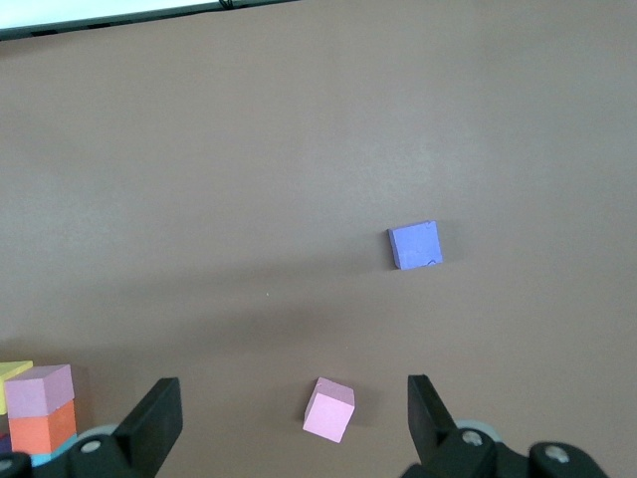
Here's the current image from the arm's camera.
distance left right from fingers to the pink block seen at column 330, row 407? 2.9 centimeters right.
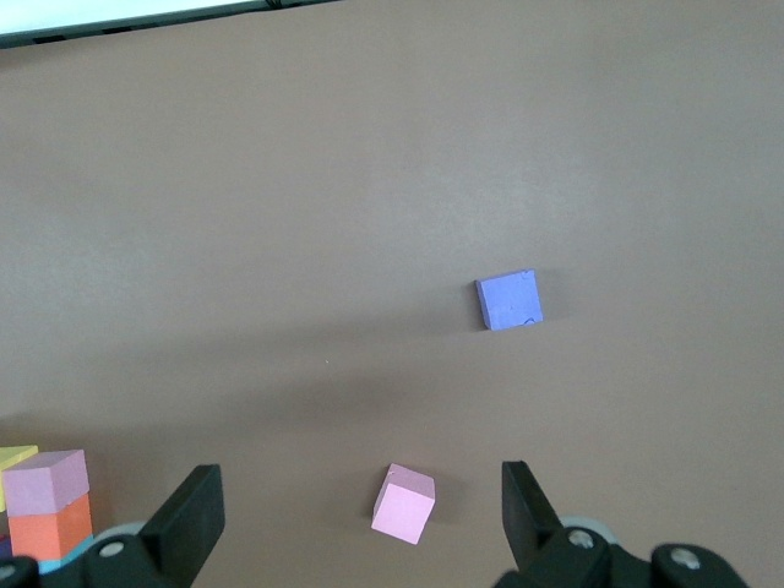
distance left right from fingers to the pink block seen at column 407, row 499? 2.9 centimeters right.
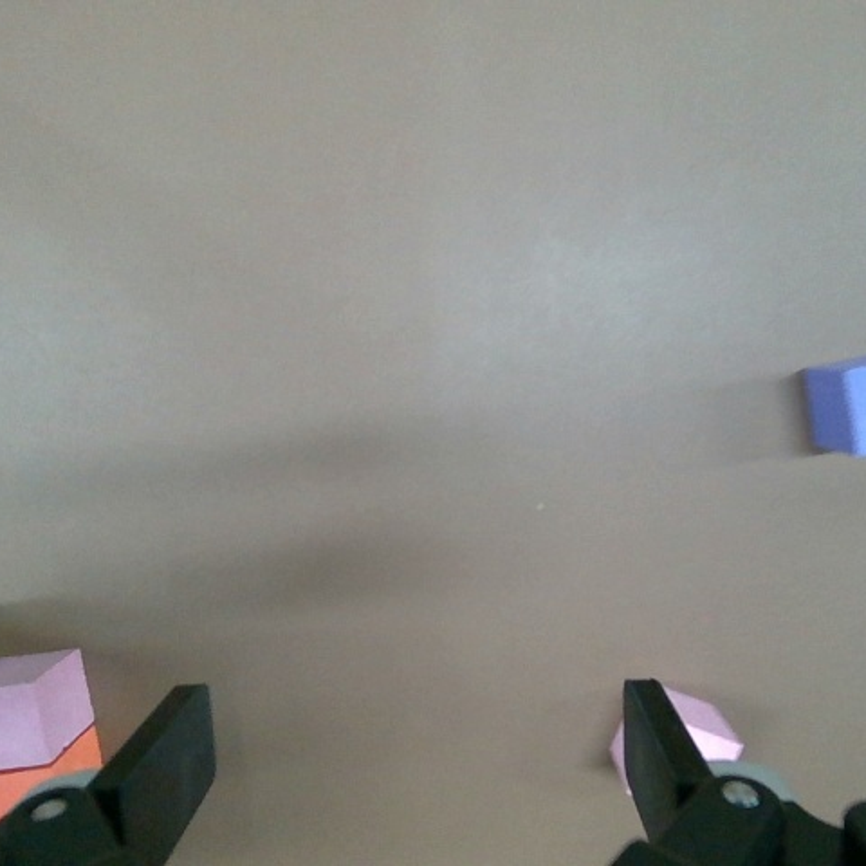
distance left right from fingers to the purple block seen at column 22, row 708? 29.0 centimeters left.
